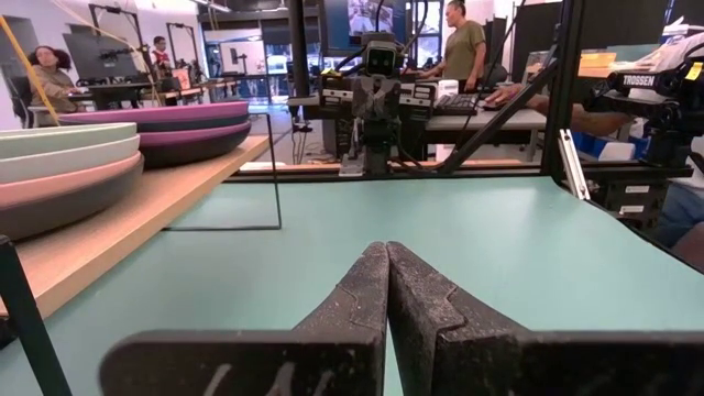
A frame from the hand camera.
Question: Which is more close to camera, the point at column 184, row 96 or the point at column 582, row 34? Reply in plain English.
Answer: Going with the point at column 582, row 34.

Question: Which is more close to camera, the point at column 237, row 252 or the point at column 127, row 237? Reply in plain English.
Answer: Going with the point at column 127, row 237.

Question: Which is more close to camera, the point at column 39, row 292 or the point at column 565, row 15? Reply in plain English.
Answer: Going with the point at column 39, row 292.

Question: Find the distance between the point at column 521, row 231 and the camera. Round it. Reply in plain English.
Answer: 50 cm from the camera.

